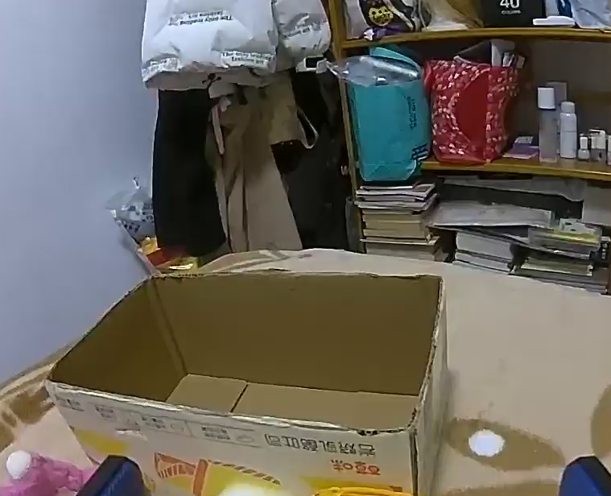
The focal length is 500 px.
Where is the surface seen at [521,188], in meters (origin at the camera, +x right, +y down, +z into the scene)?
(0.521, -0.159, 1.133)

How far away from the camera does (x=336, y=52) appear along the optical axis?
1.18 meters

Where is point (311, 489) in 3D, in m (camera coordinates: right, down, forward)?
(0.002, 0.130, 0.247)

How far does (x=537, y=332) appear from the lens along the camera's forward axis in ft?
1.45

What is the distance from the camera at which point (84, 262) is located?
133.2 cm

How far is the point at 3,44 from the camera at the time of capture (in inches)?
41.82

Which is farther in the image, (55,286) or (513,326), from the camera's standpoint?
(55,286)

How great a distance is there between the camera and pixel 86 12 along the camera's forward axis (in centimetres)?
122.8

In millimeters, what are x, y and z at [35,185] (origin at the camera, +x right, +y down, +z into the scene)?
(-726, -188, 1195)

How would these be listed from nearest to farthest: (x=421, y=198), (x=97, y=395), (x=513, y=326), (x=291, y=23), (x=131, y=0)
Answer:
(x=97, y=395), (x=513, y=326), (x=291, y=23), (x=421, y=198), (x=131, y=0)

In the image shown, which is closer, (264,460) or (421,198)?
(264,460)

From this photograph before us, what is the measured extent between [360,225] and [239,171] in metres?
0.35

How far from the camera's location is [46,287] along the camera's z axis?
1245 mm

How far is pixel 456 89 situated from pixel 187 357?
3.013 feet

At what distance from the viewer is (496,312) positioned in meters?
0.49

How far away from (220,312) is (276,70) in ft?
3.00

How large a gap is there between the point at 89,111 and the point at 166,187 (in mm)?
346

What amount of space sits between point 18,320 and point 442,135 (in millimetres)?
1197

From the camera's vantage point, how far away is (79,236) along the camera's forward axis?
131.2 cm

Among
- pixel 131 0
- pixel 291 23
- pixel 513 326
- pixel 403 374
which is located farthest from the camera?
pixel 131 0

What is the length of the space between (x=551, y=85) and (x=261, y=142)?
74.5cm

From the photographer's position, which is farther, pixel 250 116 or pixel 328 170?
pixel 328 170

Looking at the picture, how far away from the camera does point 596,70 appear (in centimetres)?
107.4
